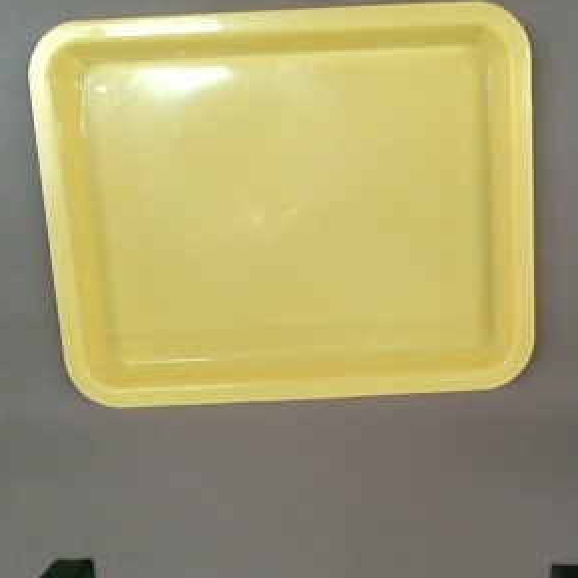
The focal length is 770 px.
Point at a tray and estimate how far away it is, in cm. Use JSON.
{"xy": [289, 192], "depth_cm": 55.2}
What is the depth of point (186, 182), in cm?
54.9
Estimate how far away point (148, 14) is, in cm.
52.9
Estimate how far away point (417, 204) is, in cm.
55.4
